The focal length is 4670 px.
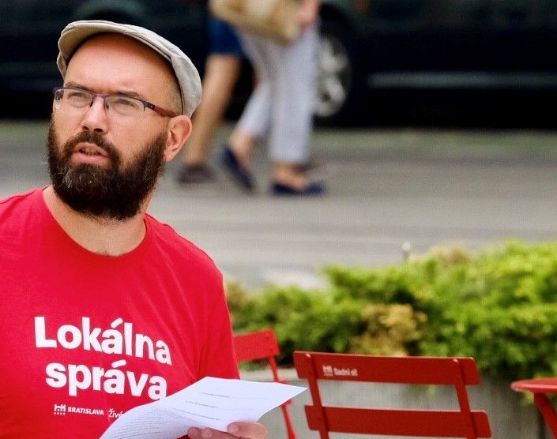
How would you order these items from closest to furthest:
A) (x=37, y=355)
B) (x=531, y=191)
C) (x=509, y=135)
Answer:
(x=37, y=355) < (x=531, y=191) < (x=509, y=135)

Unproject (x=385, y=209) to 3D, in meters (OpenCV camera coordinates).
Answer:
(0.51, -0.05, 22.30)

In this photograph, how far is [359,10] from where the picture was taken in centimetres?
3209

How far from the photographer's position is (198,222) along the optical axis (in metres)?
21.3

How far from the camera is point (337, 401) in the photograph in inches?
436

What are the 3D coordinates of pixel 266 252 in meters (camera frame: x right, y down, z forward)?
(-0.05, 0.13, 19.08)

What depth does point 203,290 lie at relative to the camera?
7831 mm

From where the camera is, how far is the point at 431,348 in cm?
1153

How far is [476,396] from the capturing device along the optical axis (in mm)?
11404

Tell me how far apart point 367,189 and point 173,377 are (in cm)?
1670

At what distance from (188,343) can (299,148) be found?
622 inches

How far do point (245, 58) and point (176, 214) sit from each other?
8358mm

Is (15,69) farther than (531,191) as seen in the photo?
Yes

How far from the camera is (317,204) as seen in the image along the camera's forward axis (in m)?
22.8

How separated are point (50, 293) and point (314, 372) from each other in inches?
21.4

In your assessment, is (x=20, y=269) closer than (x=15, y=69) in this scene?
Yes

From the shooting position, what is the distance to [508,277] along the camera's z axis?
11813 mm

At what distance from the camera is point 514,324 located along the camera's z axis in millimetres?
11305

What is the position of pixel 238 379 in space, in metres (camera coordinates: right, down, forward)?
(-0.06, 0.25, 7.38)

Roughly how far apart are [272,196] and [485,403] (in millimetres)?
12423

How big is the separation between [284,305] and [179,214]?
9.76 metres

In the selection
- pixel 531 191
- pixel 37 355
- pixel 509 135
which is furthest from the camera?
pixel 509 135
